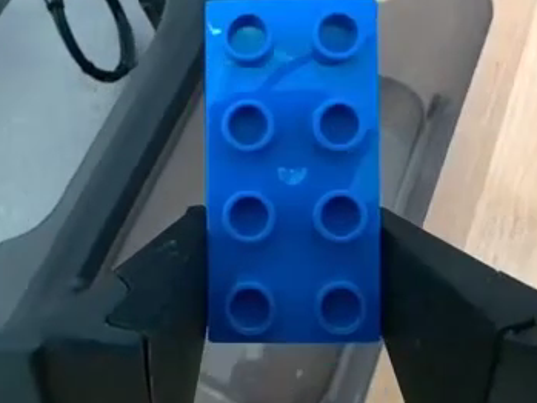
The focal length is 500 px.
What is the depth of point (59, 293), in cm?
21.8
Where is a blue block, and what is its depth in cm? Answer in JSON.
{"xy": [293, 142], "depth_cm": 8.8}
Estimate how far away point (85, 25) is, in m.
1.39
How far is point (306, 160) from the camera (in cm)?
8.8
